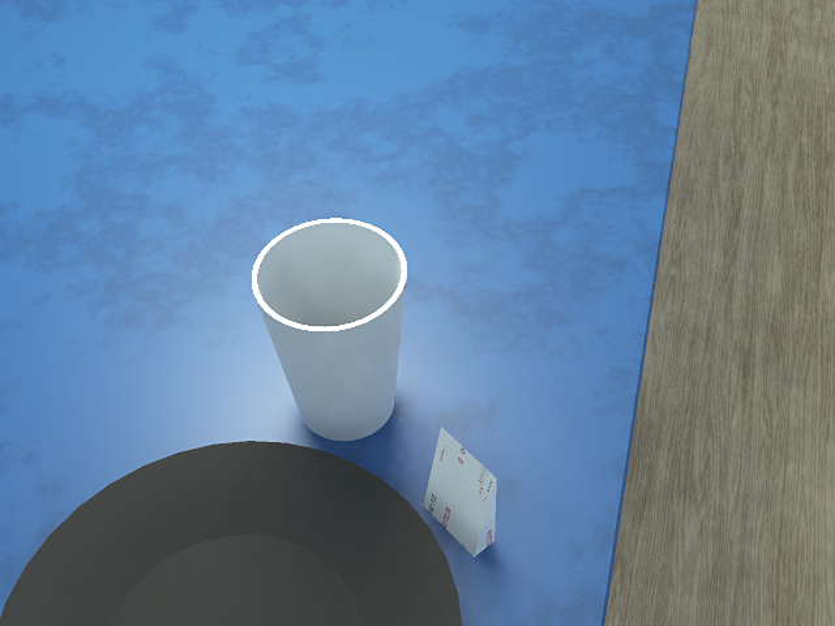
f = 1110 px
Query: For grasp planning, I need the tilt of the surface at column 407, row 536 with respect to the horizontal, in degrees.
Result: 22
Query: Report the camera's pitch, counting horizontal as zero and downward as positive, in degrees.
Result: 48
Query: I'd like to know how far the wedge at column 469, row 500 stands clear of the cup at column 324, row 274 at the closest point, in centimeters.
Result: 5.1
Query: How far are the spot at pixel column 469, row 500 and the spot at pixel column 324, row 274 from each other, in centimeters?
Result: 15.6
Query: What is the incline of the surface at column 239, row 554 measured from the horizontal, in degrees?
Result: 0
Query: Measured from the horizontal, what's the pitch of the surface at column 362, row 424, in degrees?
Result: 84
